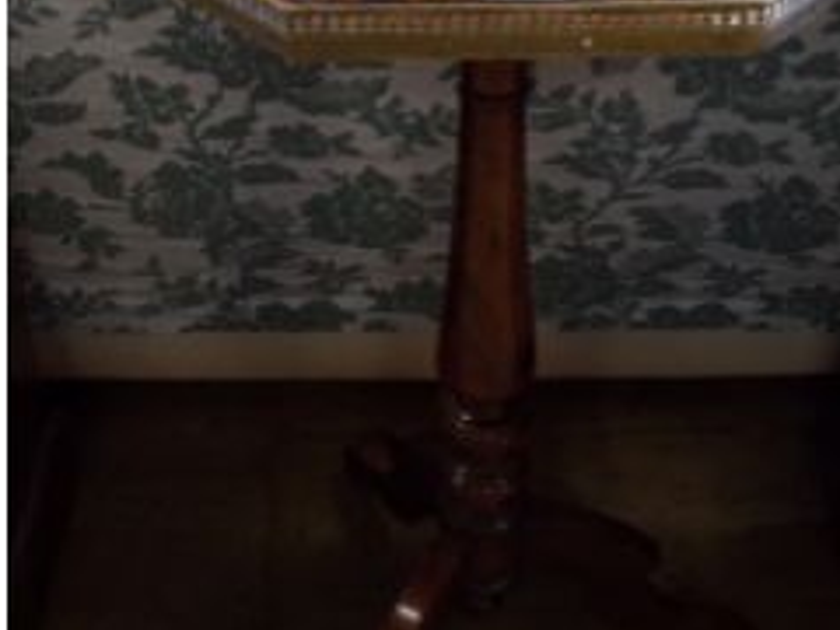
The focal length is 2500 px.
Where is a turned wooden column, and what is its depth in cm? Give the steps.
Location: (488, 327)
Edges: (481, 600), (495, 68)
Size in pixels = √((495 − 481)² + (600 − 68)²) = 532 px
Physical size ≈ 35.2 cm
Distance = focal length × physical size ÷ size in pixels = 2500 × 35.2 ÷ 532 = 165.4 cm
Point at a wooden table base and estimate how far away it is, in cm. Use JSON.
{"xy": [488, 477], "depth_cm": 173.1}
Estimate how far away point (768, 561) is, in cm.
191.8
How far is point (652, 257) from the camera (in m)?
1.936
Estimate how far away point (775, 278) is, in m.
1.960
